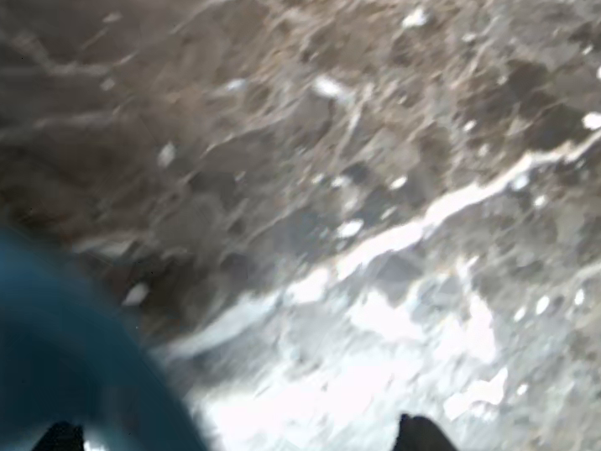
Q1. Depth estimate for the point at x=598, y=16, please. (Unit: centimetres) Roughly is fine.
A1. 16 cm

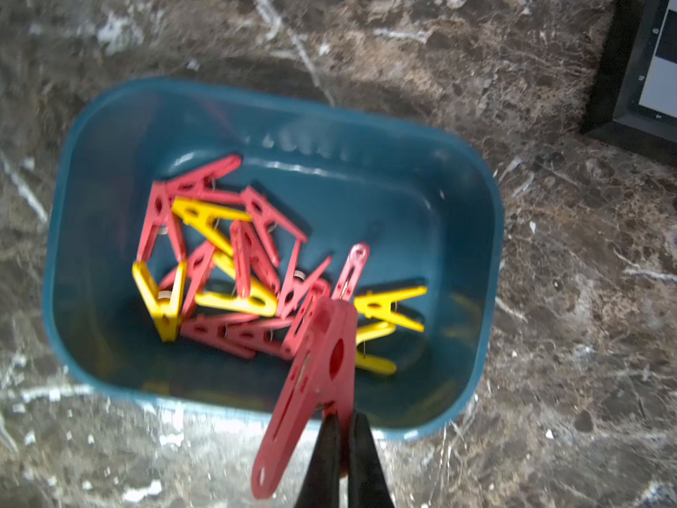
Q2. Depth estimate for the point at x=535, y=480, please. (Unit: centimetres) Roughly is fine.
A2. 23 cm

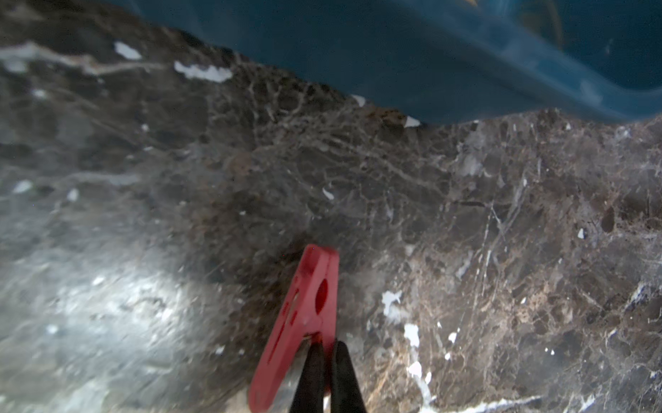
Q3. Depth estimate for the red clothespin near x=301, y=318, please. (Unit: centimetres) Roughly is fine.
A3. 8 cm

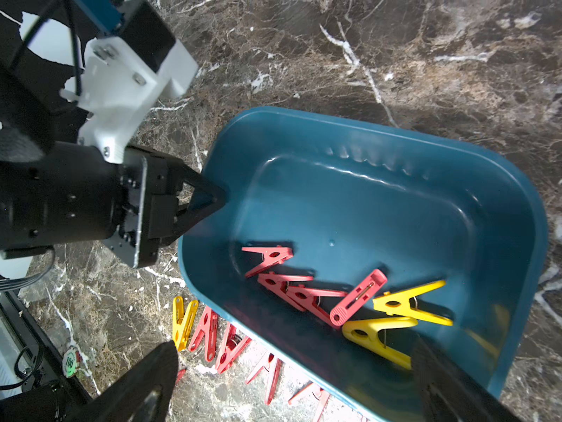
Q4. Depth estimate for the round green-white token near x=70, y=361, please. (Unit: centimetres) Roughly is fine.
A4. 37 cm

